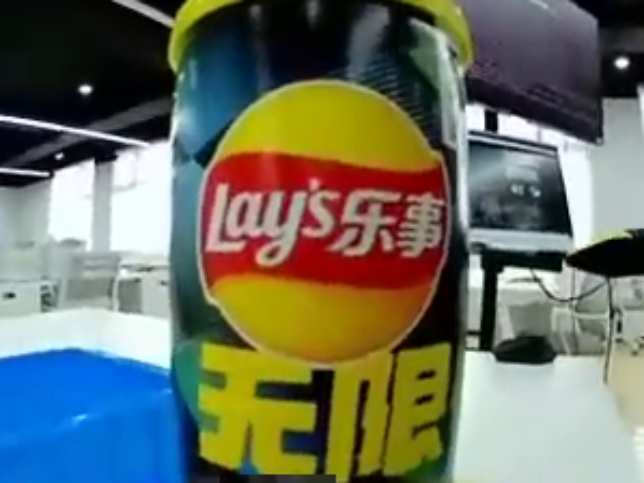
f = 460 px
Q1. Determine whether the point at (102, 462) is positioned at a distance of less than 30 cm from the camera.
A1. Yes.

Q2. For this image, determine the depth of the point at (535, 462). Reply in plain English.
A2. The image puts the point at (535, 462) at a depth of 28.2 cm.

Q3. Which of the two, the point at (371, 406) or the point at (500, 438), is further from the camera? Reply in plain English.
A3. Measured from the camera, the farther of the point at (371, 406) and the point at (500, 438) is the point at (500, 438).

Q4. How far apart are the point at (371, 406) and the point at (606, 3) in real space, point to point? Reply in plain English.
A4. The point at (606, 3) lies at a distance from the point at (371, 406) of about 394.9 cm.

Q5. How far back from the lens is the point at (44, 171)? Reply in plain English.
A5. From the viewpoint of this photo, the point at (44, 171) is 556.7 cm away.

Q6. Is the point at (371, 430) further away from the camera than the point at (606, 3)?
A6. No.

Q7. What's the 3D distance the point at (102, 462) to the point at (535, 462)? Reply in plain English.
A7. In the real scene, the point at (102, 462) and the point at (535, 462) are separated by 29.2 cm, point to point.

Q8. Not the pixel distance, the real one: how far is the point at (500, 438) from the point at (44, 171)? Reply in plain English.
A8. A string stretched from the point at (500, 438) to the point at (44, 171) would measure 677.3 cm.

